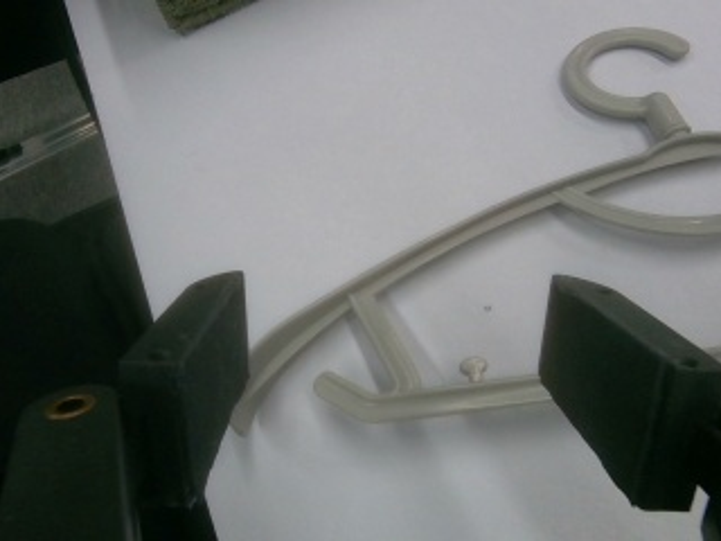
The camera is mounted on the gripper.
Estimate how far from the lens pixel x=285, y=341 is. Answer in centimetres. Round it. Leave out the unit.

20

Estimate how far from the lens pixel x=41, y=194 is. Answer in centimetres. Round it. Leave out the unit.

113

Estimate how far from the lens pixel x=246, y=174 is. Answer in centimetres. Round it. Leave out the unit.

27

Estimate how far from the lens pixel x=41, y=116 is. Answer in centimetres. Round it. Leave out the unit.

125

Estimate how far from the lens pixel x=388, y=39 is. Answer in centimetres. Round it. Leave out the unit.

30

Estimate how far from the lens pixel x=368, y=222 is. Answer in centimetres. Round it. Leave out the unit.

24

